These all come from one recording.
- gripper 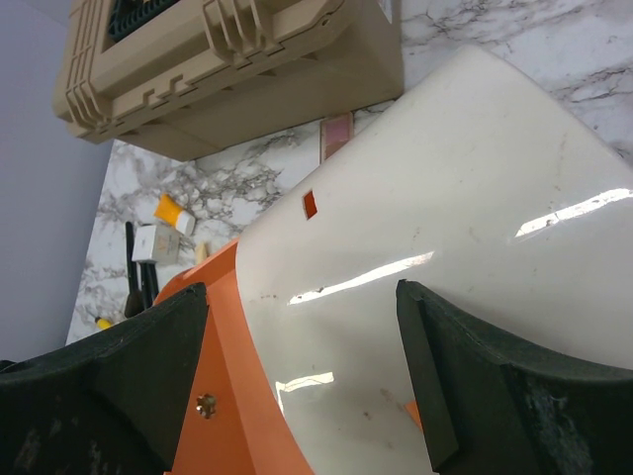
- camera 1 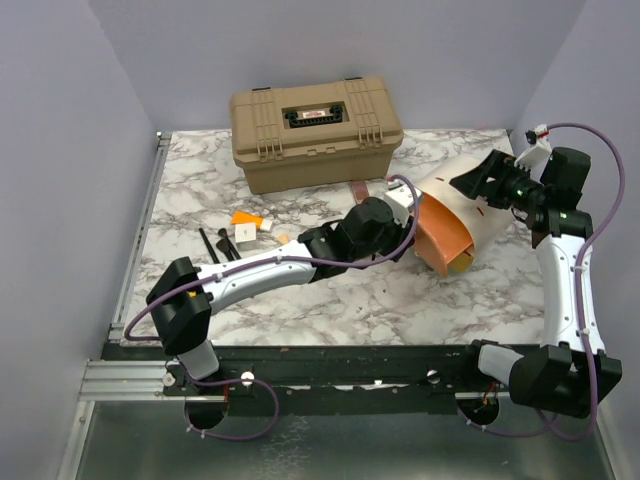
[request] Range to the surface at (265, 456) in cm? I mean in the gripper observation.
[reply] roughly 26.4 centimetres
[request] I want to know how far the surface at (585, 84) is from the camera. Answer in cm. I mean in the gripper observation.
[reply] roughly 35.5 centimetres
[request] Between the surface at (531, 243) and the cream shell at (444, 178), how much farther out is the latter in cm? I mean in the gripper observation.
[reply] roughly 2.3 centimetres
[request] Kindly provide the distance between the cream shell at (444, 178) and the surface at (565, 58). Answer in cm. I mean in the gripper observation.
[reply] roughly 32.2 centimetres
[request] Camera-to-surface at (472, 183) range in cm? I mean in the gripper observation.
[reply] roughly 14.6 centimetres
